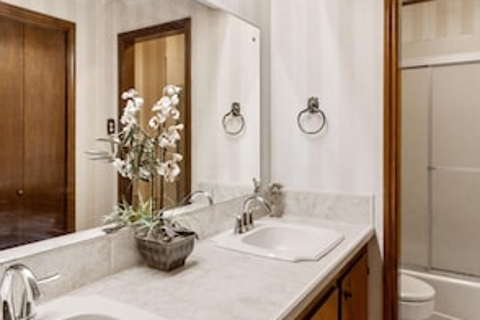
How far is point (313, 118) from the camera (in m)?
2.145
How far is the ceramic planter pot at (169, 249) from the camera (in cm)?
129.5
